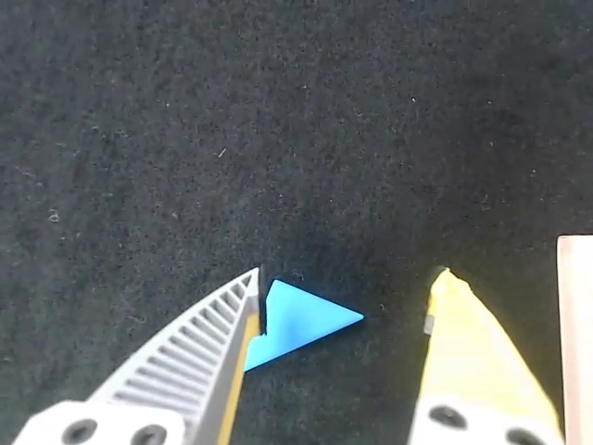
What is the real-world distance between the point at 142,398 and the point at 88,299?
0.082 m

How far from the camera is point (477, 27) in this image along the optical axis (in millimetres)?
167

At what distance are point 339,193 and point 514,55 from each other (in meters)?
0.090

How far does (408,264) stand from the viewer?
6.22 inches

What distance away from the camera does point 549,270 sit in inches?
6.36

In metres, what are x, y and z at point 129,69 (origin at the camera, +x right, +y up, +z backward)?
(-0.058, 0.055, -0.157)

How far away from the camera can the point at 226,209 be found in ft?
0.509

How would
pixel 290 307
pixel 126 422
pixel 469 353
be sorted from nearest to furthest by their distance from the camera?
pixel 126 422 → pixel 469 353 → pixel 290 307

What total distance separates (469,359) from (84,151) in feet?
0.460

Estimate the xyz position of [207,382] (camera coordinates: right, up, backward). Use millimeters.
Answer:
(-16, -33, -85)

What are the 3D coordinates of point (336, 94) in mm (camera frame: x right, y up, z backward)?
(19, 47, -161)

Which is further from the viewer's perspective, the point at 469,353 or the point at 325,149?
the point at 325,149

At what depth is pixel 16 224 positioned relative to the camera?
0.493 feet

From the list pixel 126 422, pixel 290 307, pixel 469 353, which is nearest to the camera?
pixel 126 422

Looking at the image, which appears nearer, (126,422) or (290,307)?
(126,422)

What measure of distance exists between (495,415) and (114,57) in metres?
0.161

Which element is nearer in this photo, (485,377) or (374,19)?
(485,377)

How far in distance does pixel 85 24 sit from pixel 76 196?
0.064m

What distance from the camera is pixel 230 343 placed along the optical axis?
97 mm

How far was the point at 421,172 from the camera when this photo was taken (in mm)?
161

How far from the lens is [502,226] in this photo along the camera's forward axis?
162mm

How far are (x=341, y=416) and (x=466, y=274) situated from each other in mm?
70

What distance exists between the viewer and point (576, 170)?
16.5 centimetres
